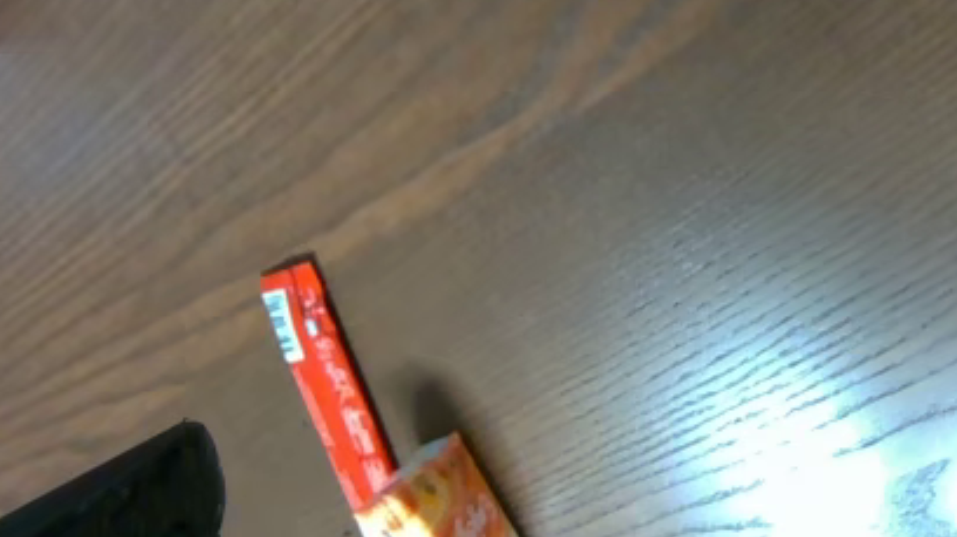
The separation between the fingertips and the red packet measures 11 inches.
